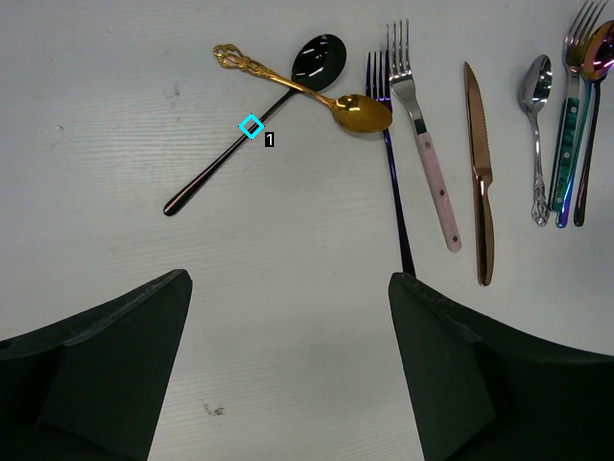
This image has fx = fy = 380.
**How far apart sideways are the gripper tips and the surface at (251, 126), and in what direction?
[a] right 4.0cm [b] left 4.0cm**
b

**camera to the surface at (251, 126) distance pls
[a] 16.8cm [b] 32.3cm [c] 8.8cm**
b

